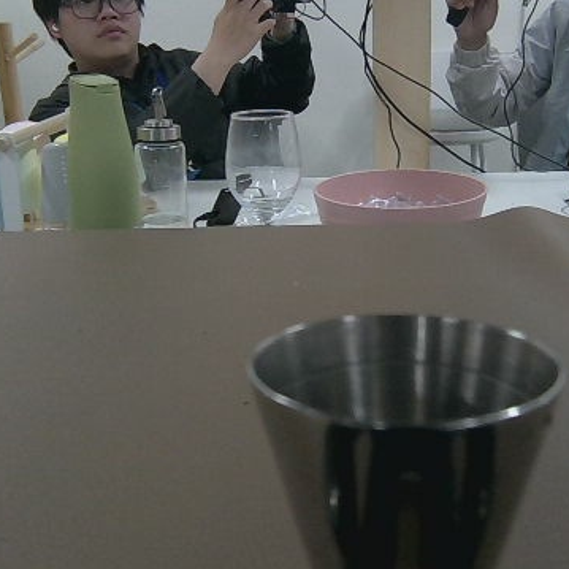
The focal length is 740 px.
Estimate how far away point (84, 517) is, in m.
0.28
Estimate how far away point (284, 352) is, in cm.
22.7
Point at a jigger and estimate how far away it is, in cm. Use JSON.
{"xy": [409, 501], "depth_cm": 16.2}
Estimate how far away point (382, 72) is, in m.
1.22
